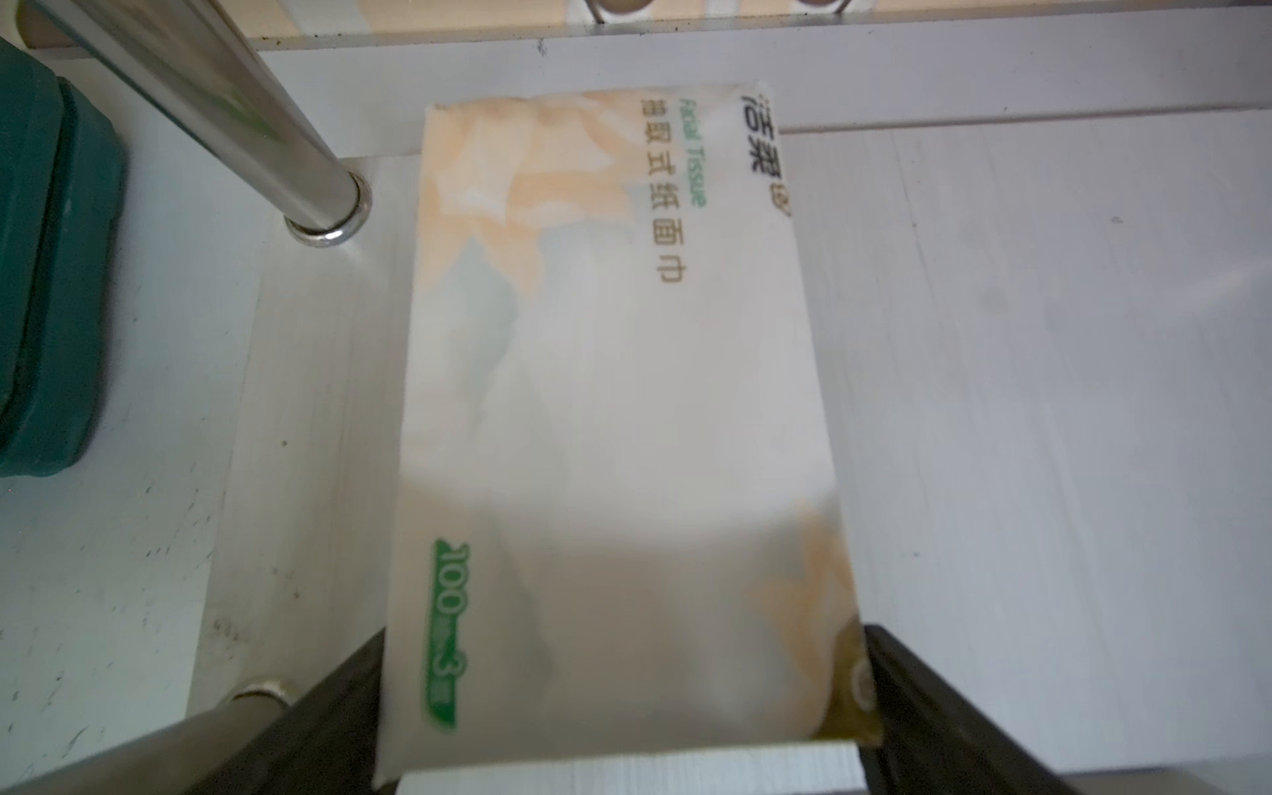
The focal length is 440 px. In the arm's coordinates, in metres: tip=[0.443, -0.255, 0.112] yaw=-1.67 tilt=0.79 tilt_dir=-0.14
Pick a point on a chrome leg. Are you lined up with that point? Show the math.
Chrome leg: pixel (241, 116)
Going straight down, the gripper lands at: (634, 646)
Offset right in the picture ≈ -0.106 m
Offset up in the picture ≈ 0.123 m
Picture right, in the arm's axes = (cos(yaw), sin(yaw)) = (cos(-1.67), sin(-1.67)) = (-0.099, -0.995)
Picture up, in the arm's axes = (-sin(yaw), cos(yaw)) = (0.995, -0.099)
Move = offset right · picture right + offset up · picture up = -0.106 · (-0.099, -0.995) + 0.123 · (0.995, -0.099) = (0.133, 0.093) m
Target = tip + move = (0.443, -0.255) + (0.133, 0.093) = (0.576, -0.162) m
Length of the move = √(0.133² + 0.093²) = 0.162 m
Lined up (within 0.02 m)? 0.162 ≥ 0.02, so no
